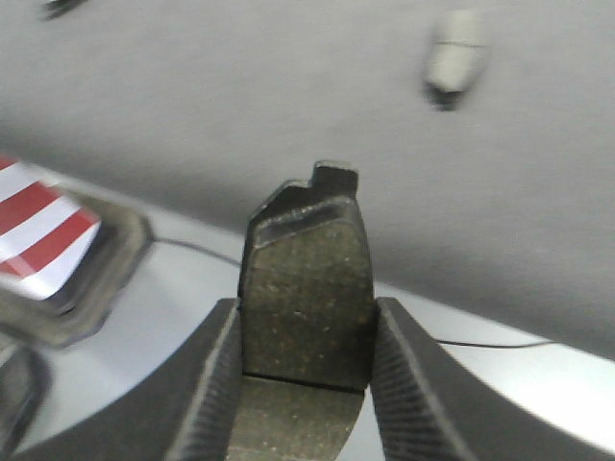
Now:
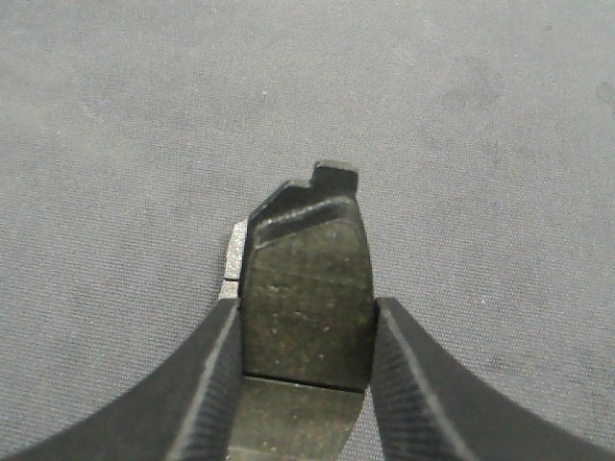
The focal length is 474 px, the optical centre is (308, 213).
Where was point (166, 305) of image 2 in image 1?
[398, 56]
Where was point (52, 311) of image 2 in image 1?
[312, 50]
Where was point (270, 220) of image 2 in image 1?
moved
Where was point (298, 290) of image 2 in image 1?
moved
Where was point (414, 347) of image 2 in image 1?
on the gripper
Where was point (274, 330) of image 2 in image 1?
moved
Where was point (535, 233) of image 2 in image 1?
out of view
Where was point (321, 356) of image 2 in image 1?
moved
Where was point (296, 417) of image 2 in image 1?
moved
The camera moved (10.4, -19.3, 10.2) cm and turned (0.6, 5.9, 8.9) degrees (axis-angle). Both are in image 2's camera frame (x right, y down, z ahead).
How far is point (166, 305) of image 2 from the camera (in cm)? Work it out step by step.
Match in image 1: (398, 56)
Lens distortion: small
With the camera's turn undone = (398, 56) rotated by (-0.6, -5.9, -8.9) degrees = (324, 55)
Disparity in y = 55 − 305 = -250 px
Pixels from centre = 55 − 213 = -158 px
Depth = (focal length × move down − pixels from centre × move ahead) / disparity = (474 × (-19.3) − (-158) × 10.2) / (-250) = (-9148.2 − (-1611.6)) / (-250) = -7536.6 / (-250) = 30.1 cm
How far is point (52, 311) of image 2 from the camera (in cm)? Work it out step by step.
Match in image 1: (312, 50)
Lens distortion: small
With the camera's turn undone = (312, 50) rotated by (-0.6, -5.9, -8.9) degrees = (238, 60)
Disparity in y = 60 − 311 = -251 px
Pixels from centre = 60 − 213 = -153 px
Depth = (focal length × move down − pixels from centre × move ahead) / disparity = (474 × (-19.3) − (-153) × 10.2) / (-251) = (-9148.2 − (-1560.6)) / (-251) = -7587.6 / (-251) = 30.2 cm
